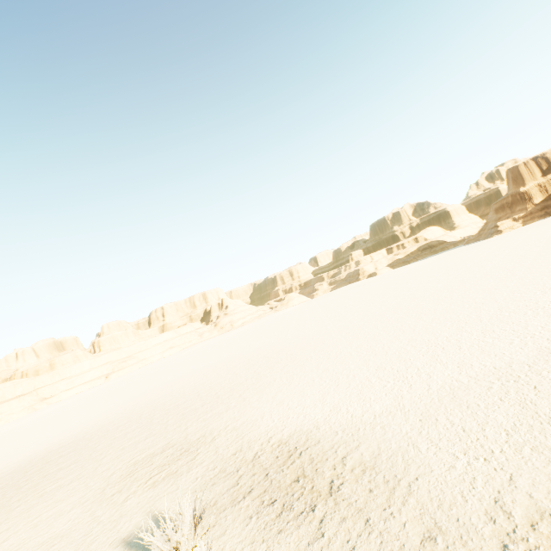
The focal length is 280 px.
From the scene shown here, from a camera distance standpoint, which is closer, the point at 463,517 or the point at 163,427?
the point at 463,517

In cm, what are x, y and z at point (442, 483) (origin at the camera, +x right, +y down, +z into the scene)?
(358, 445, 589)

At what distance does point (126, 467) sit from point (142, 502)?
15.2 feet

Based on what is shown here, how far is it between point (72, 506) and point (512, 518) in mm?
14948

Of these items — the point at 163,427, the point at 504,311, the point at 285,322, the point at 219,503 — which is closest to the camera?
the point at 219,503

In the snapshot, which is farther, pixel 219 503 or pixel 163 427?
pixel 163 427

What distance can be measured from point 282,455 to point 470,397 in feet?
20.5

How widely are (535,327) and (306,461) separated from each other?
11.0 meters

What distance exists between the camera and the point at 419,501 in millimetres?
5676

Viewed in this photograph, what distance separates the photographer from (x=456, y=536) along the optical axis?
4.76 m

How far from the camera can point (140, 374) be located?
6500 centimetres

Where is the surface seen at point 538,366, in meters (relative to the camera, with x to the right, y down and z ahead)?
(8.35, 2.88, 8.75)

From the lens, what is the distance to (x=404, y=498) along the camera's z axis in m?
5.87

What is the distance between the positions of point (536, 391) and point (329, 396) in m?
7.18

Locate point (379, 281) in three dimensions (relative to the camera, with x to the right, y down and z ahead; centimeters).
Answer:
(2591, 161, 6881)

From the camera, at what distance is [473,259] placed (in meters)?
42.1

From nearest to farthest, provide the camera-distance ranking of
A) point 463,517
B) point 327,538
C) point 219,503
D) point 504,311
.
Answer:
point 463,517 → point 327,538 → point 219,503 → point 504,311

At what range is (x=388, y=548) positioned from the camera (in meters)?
4.98

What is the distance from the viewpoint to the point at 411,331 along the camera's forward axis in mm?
17469

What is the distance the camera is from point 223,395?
19281mm

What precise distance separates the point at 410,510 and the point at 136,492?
32.7ft

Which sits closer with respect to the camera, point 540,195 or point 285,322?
point 285,322

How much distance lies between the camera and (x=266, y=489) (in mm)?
7832
